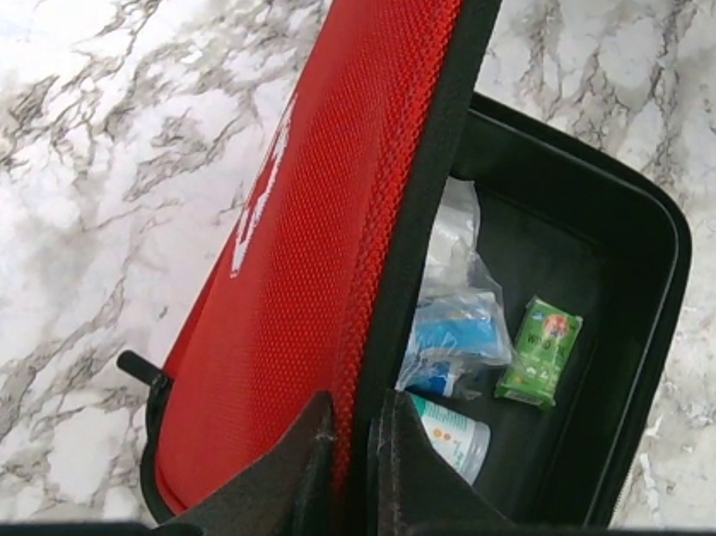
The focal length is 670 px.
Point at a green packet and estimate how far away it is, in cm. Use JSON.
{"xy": [539, 350], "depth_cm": 40.1}
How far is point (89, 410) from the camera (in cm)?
39.4
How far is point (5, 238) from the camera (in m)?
0.410
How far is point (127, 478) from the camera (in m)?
0.388
